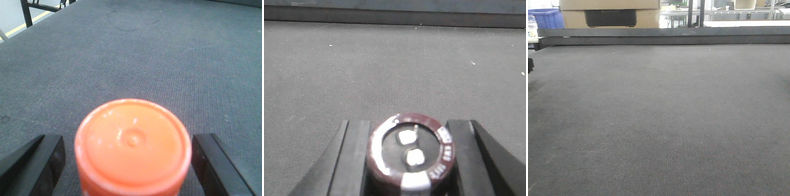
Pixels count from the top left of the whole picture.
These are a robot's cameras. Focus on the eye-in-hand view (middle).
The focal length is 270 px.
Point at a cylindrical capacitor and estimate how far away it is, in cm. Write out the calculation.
Location: (411, 154)
Edges: (367, 160), (454, 160)
Size in pixels = 454 - 367 = 87 px
Physical size ≈ 2.8 cm
Depth = focal length × physical size / size in pixels = 270 × 2.8 / 87 = 8.7 cm
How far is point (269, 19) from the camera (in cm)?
66.7
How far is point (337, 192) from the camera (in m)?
0.076
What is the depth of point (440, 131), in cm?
9.7
